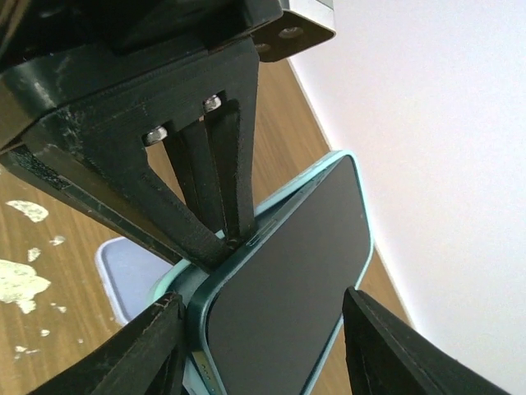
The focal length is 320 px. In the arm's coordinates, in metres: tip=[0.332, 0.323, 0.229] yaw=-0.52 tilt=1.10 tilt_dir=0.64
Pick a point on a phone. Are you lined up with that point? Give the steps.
Phone: pixel (264, 316)
Where the gripper would land, going straight down: (251, 312)
Error right in the image: about 0.008 m
Error up in the image: about 0.000 m
Image right, in the arm's axes = (cos(yaw), sin(yaw)) = (cos(-0.52), sin(-0.52)) = (0.868, -0.497)
Image up, in the arm's axes = (-sin(yaw), cos(yaw)) = (0.497, 0.868)
Move = error right * image right + error up * image up = 0.008 * (0.868, -0.497) + 0.000 * (0.497, 0.868) = (0.007, -0.004) m
Target = tip + move = (0.332, 0.323) + (0.007, -0.004) = (0.339, 0.319) m
Length of the move = sqrt(0.007^2 + (-0.004)^2) = 0.008 m
Lined up (within 0.02 m)? 0.008 < 0.02, so yes
